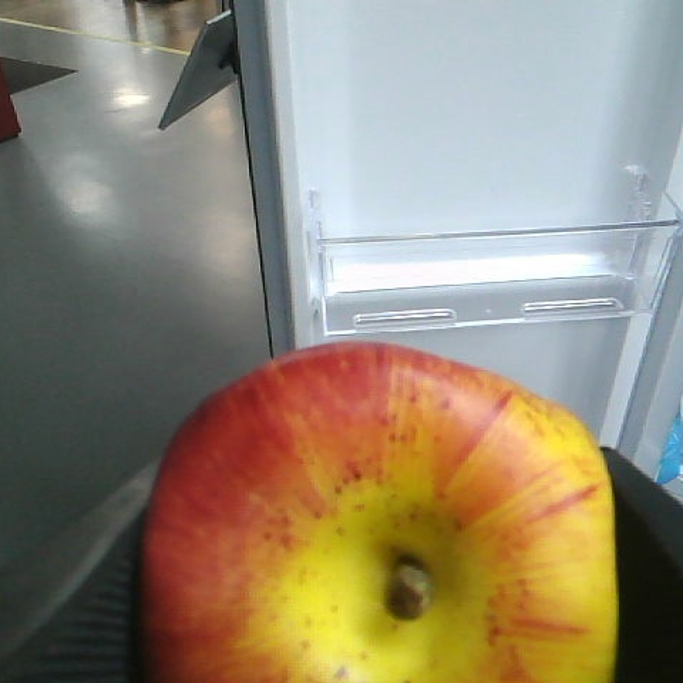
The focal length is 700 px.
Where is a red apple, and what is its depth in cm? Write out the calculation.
Position in the image: (377, 525)
Endpoints: (148, 512), (613, 512)
Apparent span = 613 - 148 = 465 px
Physical span ≈ 6.0 cm
Distance = focal length × physical span / apparent span = 700 × 6.0 / 465 = 9.0 cm
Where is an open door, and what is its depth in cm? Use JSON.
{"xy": [484, 128], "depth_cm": 55.8}
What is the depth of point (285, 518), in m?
0.087
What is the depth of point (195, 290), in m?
2.546
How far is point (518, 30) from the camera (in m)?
0.514
